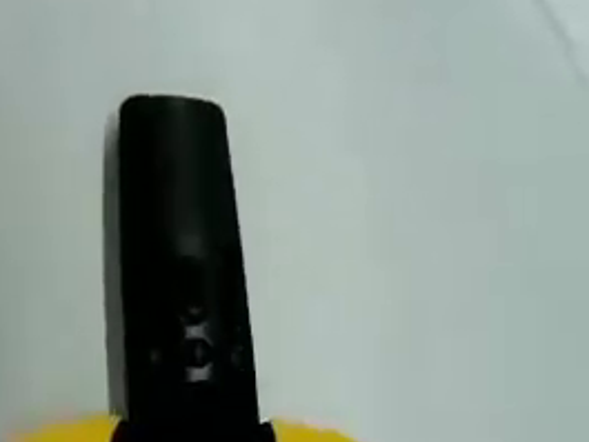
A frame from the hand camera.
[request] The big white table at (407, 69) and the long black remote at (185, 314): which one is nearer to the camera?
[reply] the long black remote
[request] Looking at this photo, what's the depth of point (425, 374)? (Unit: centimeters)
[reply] approximately 16.8 cm
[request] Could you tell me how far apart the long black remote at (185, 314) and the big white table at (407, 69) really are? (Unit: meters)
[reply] approximately 0.168 m
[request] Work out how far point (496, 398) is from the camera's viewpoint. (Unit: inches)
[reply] approximately 7.0 in
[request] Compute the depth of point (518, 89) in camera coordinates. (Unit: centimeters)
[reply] approximately 26.1 cm
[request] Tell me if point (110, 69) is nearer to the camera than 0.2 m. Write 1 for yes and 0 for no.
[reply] 1
